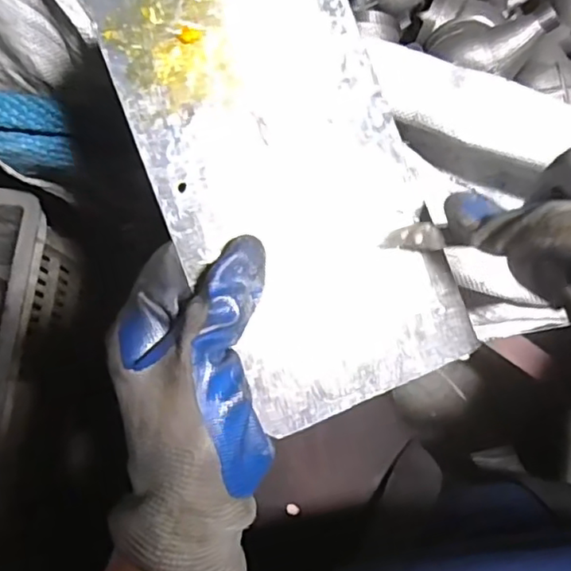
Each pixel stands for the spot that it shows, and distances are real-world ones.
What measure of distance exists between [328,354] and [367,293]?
3.4cm

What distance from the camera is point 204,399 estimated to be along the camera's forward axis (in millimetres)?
231

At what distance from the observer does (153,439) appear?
0.767 feet

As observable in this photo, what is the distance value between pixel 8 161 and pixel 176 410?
0.34m

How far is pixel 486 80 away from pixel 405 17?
263 millimetres

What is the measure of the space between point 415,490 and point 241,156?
8.93 inches

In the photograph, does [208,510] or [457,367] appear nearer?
[208,510]

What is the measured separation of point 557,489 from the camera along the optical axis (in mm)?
343

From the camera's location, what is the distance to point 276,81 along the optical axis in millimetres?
275

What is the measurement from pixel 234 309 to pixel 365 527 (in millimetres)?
152

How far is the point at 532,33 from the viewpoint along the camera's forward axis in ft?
1.67

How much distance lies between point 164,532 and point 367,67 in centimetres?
22.4

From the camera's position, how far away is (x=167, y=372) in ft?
0.77

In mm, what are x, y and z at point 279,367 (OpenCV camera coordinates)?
(-3, 37, 270)

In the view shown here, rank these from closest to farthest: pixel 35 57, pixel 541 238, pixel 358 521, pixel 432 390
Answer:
pixel 541 238, pixel 358 521, pixel 35 57, pixel 432 390

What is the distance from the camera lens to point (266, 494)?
34.7 cm

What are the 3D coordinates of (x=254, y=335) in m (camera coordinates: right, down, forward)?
(-0.014, 0.022, 0.268)

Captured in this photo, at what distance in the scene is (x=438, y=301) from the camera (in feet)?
0.94

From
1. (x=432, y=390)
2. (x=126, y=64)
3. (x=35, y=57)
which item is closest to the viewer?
(x=126, y=64)

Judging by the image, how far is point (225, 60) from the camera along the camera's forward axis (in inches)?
10.62

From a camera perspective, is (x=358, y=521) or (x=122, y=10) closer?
(x=122, y=10)

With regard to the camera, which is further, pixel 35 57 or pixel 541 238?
pixel 35 57

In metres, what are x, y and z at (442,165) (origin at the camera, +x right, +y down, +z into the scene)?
(0.126, -0.097, 0.476)
